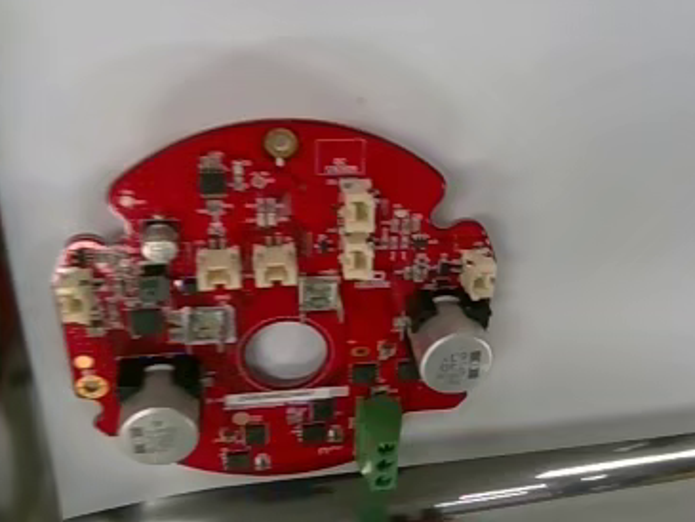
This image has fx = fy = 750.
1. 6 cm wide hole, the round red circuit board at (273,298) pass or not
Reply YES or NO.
NO
